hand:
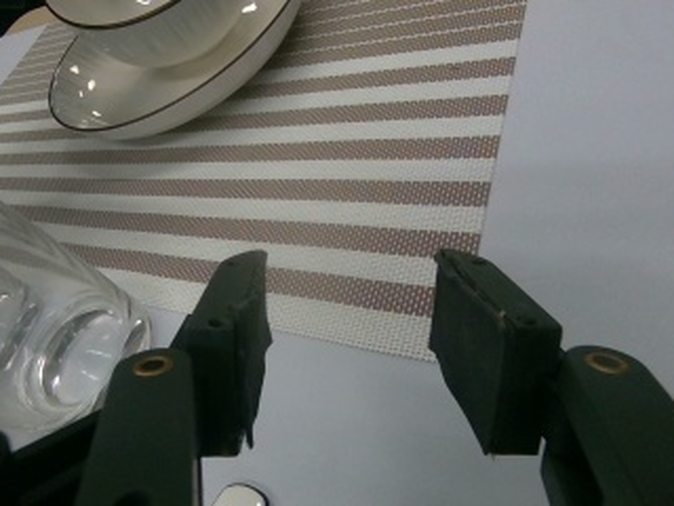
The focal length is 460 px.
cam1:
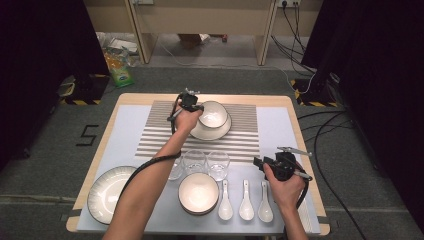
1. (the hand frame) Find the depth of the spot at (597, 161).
164 mm.
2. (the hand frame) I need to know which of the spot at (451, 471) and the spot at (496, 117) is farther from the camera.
The spot at (496, 117).
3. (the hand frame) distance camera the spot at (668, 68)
173 mm.
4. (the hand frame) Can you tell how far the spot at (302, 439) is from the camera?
149 mm.
